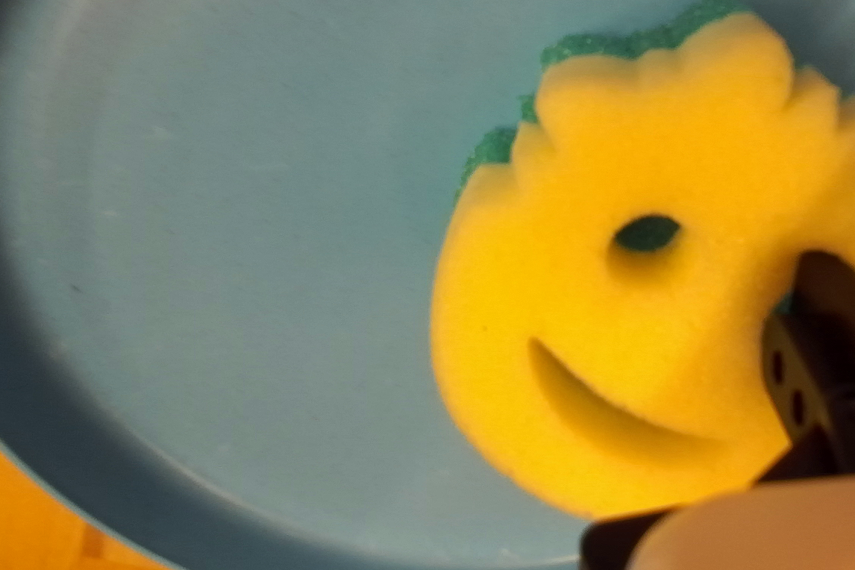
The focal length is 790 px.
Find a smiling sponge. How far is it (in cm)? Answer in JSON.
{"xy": [687, 165], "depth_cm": 13.8}
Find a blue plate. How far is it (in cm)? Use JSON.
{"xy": [180, 106], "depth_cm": 16.5}
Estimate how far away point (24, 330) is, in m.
0.20
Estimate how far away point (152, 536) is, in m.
0.23
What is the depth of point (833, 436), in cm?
10.7
